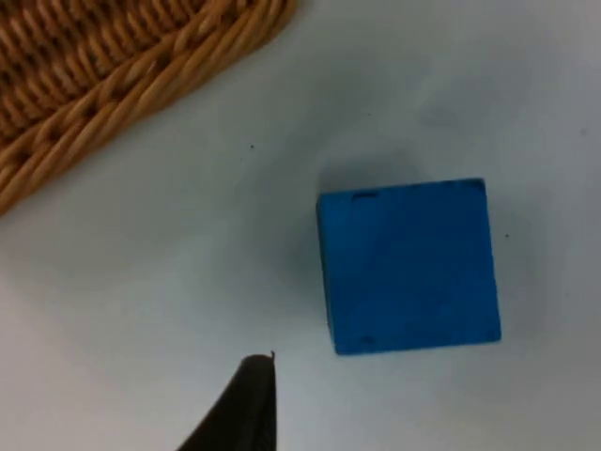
Which has the lower depth value, the spot at pixel [530, 384] or the spot at pixel [351, 247]? The spot at pixel [351, 247]
